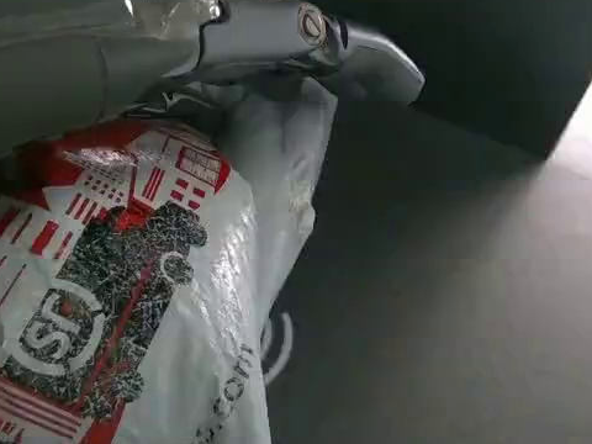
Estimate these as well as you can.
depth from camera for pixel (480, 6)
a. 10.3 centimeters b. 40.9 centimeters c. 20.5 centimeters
c. 20.5 centimeters
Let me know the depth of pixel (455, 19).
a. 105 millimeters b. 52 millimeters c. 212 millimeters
c. 212 millimeters
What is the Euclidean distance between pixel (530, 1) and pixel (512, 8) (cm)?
0.7 centimeters.
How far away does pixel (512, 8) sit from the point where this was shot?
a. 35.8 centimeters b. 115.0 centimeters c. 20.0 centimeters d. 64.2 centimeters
c. 20.0 centimeters
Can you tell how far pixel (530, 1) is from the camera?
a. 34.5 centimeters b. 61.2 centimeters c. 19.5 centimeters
c. 19.5 centimeters
